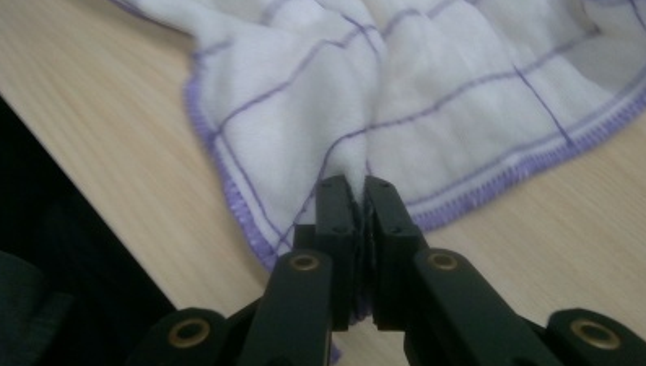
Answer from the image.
From where the picture was taken, the cloth @ (397, 75) is about 5.9 in away.
From where the picture was taken, the point at (529, 285) is about 5.3 in away.
The estimated depth of the point at (209, 215) from the camera is 5.2 in.
In camera coordinates, the point at (640, 222) has a depth of 5.8 in.
The point at (170, 139) sits 5.5 in from the camera.
Measured from the camera, the farther of the point at (87, 191) and the point at (318, 231) is the point at (87, 191).
By my estimate, the point at (183, 252) is 5.0 in from the camera.
